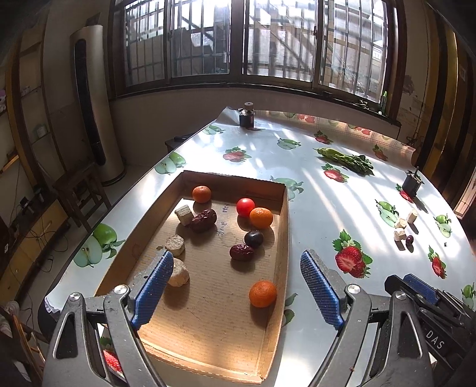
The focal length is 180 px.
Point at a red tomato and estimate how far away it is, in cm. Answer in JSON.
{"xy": [245, 204], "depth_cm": 28.5}
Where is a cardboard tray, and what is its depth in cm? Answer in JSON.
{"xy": [205, 328], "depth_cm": 16.5}
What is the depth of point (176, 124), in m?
1.426
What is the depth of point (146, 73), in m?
1.357
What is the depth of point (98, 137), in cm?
126.3
